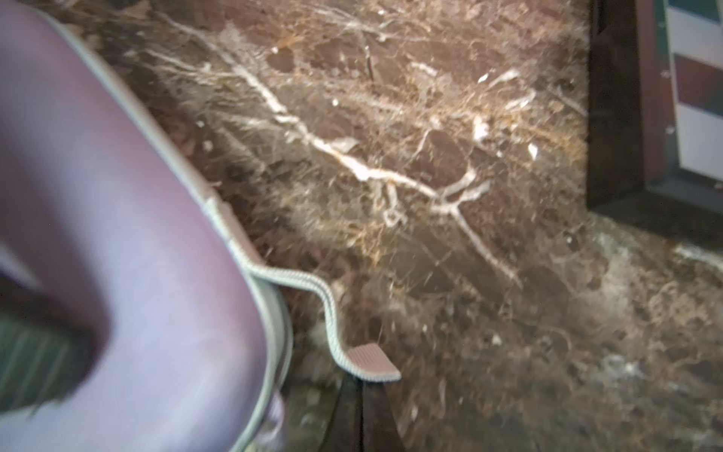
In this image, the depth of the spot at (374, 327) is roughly 0.107 m.
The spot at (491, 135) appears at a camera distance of 0.141 m.
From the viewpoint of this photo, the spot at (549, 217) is 0.130 m away.
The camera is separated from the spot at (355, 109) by 0.137 m.
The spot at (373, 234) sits 0.118 m from the camera.
